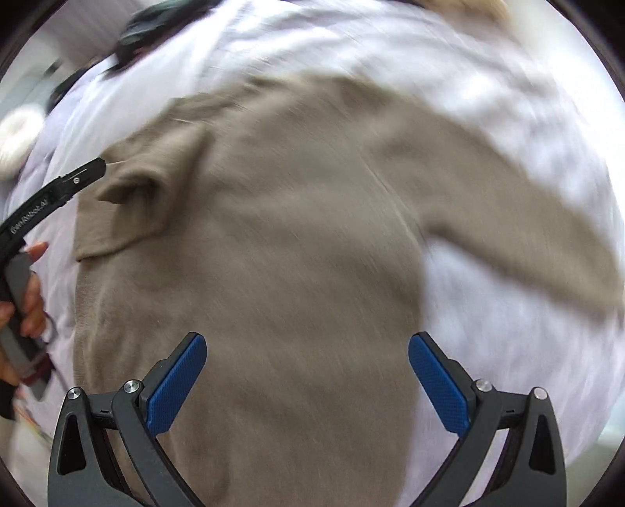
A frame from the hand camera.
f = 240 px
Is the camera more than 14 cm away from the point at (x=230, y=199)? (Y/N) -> Y
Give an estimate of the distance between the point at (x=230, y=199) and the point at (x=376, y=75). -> 20.9 cm
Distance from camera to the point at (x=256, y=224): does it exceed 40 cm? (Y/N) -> N
